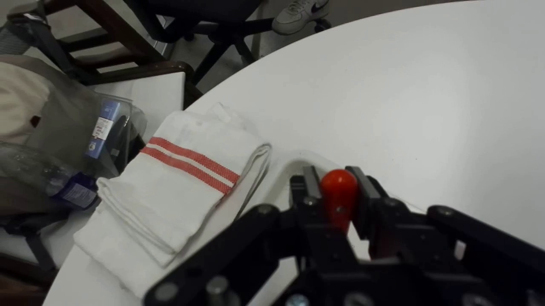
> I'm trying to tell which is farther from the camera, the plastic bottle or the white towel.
the plastic bottle
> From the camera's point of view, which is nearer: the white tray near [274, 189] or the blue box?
the white tray
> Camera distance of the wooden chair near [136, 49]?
67.6 centimeters
